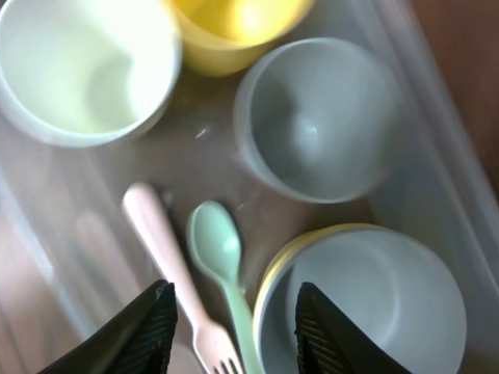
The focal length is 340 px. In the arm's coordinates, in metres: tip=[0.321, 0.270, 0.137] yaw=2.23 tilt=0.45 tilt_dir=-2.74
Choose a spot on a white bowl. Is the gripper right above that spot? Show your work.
White bowl: at (83, 58)
Where the gripper would land: (207, 236)
Gap right in the picture ≈ -0.060 m
Gap up in the picture ≈ 0.094 m
Picture right, in the arm's axes = (cos(yaw), sin(yaw)) = (cos(2.23), sin(2.23)) = (-0.612, 0.790)
Picture up, in the arm's axes = (-sin(yaw), cos(yaw)) = (-0.790, -0.612)
Move = gap right · picture right + gap up · picture up = -0.060 · (-0.612, 0.790) + 0.094 · (-0.790, -0.612) = (-0.038, -0.105) m
Goal = tip + move = (0.321, 0.270) + (-0.038, -0.105) = (0.283, 0.165) m
Length of the move = √((-0.038)² + (-0.105)²) = 0.112 m
Lined up (within 0.02 m)? 0.112 ≥ 0.02, so no
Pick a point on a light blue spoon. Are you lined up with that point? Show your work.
Light blue spoon: at (215, 248)
Where the gripper would land: (207, 236)
Gap right in the picture ≈ 0.006 m
Gap up in the picture ≈ -0.008 m
Picture right, in the arm's axes = (cos(yaw), sin(yaw)) = (cos(2.23), sin(2.23)) = (-0.612, 0.790)
Picture up, in the arm's axes = (-sin(yaw), cos(yaw)) = (-0.790, -0.612)
Move = gap right · picture right + gap up · picture up = 0.006 · (-0.612, 0.790) + (-0.008) · (-0.790, -0.612) = (0.003, 0.010) m
Goal = tip + move = (0.321, 0.270) + (0.003, 0.010) = (0.324, 0.280) m
Length of the move = √(0.003² + 0.010²) = 0.010 m
Lined up (within 0.02 m)? 0.010 < 0.02, so yes
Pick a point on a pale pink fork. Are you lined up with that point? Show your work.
Pale pink fork: at (143, 209)
Where the gripper would land: (207, 236)
Gap right in the picture ≈ -0.044 m
Gap up in the picture ≈ 0.020 m
Picture right, in the arm's axes = (cos(yaw), sin(yaw)) = (cos(2.23), sin(2.23)) = (-0.612, 0.790)
Picture up, in the arm's axes = (-sin(yaw), cos(yaw)) = (-0.790, -0.612)
Move = gap right · picture right + gap up · picture up = -0.044 · (-0.612, 0.790) + 0.020 · (-0.790, -0.612) = (0.011, -0.047) m
Goal = tip + move = (0.321, 0.270) + (0.011, -0.047) = (0.332, 0.223) m
Length of the move = √(0.011² + (-0.047)²) = 0.048 m
Lined up (within 0.02 m)? 0.048 ≥ 0.02, so no
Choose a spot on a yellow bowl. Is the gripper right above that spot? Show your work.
Yellow bowl: at (221, 56)
Where the gripper would land: (207, 236)
Gap right in the picture ≈ 0.003 m
Gap up in the picture ≈ 0.098 m
Picture right, in the arm's axes = (cos(yaw), sin(yaw)) = (cos(2.23), sin(2.23)) = (-0.612, 0.790)
Picture up, in the arm's axes = (-sin(yaw), cos(yaw)) = (-0.790, -0.612)
Move = gap right · picture right + gap up · picture up = 0.003 · (-0.612, 0.790) + 0.098 · (-0.790, -0.612) = (-0.079, -0.058) m
Goal = tip + move = (0.321, 0.270) + (-0.079, -0.058) = (0.242, 0.212) m
Length of the move = √((-0.079)² + (-0.058)²) = 0.098 m
Lined up (within 0.02 m)? 0.098 ≥ 0.02, so no
